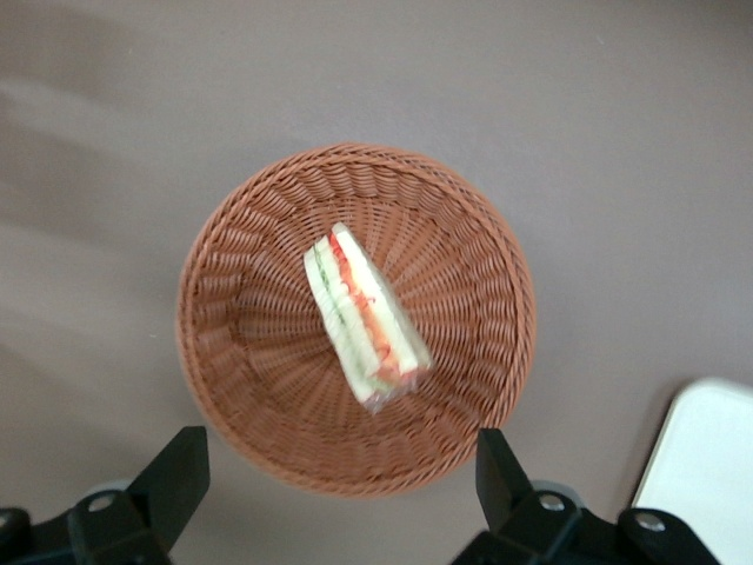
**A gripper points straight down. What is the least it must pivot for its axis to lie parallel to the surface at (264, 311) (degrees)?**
85

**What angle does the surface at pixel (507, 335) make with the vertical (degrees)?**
27

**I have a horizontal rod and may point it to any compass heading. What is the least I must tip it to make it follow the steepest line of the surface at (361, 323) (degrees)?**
45

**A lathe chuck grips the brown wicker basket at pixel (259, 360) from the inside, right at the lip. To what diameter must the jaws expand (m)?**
0.275

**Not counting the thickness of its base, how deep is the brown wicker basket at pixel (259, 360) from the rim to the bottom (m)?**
0.044

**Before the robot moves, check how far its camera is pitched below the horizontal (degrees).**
84

